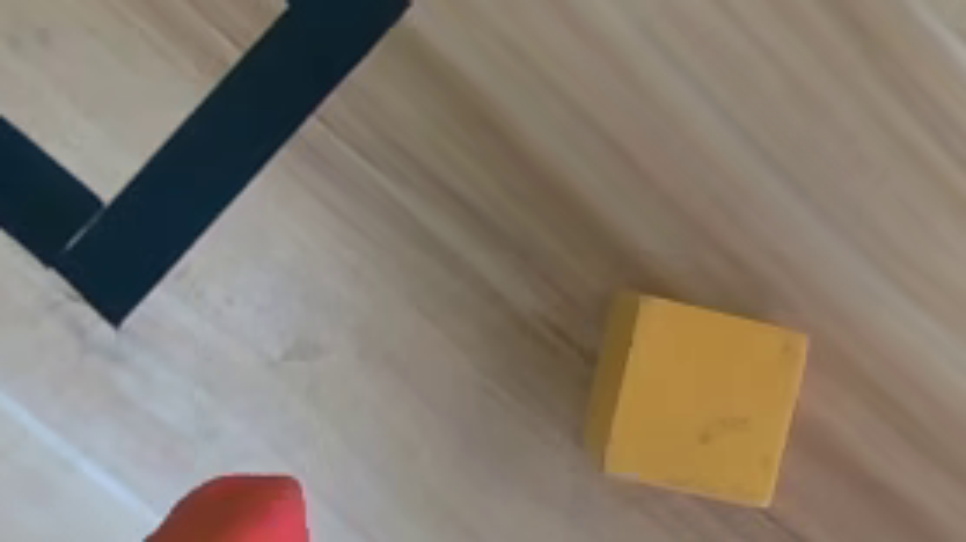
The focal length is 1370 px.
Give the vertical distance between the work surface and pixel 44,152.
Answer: Approx. 0 mm
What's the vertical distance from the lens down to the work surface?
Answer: Approx. 332 mm
